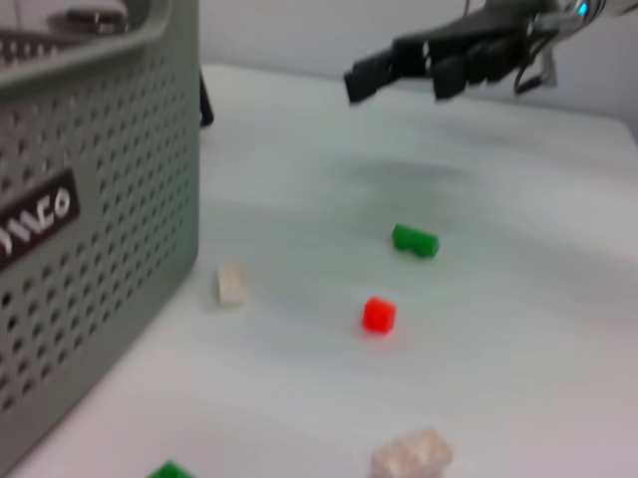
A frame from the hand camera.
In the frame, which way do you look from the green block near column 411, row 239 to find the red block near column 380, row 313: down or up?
Down
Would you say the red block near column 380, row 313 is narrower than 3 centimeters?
Yes
